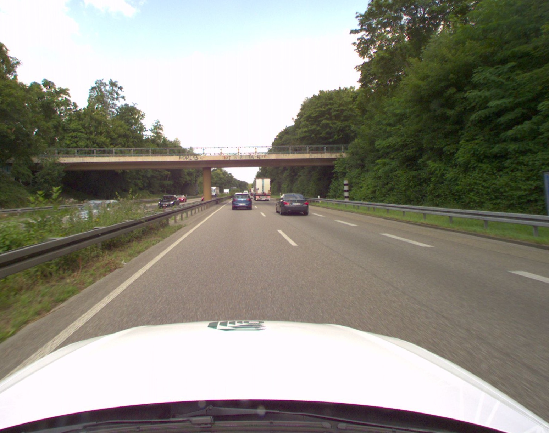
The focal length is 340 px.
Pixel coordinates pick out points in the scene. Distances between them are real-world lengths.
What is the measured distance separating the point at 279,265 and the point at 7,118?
83.3 feet

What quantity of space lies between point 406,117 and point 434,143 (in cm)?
599

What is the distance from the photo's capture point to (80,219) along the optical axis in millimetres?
8259

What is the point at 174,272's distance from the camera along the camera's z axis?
6.53 metres

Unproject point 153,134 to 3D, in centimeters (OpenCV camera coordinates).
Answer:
(-2572, -1720, 6883)

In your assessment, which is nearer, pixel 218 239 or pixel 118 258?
pixel 118 258

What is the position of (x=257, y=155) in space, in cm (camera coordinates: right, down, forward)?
(-230, -729, 4116)

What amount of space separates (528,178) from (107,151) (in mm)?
45661

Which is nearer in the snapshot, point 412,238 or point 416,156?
point 412,238

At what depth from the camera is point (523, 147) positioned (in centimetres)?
1493

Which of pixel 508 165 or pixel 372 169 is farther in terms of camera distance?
pixel 372 169

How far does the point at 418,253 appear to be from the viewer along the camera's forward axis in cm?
900

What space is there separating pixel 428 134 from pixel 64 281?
20051mm

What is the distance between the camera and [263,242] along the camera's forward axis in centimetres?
1057

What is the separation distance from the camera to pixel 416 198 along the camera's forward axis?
75.3 feet

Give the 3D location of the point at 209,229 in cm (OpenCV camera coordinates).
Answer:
(-272, 54, 1381)

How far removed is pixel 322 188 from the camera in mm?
50015

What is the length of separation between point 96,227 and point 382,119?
2807 centimetres

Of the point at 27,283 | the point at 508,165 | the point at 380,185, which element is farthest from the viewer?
the point at 380,185

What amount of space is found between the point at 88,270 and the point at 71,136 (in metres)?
44.7

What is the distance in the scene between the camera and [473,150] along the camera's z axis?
1728cm

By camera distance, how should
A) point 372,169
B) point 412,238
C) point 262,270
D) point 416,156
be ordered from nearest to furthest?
point 262,270
point 412,238
point 416,156
point 372,169

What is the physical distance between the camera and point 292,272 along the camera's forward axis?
6616mm
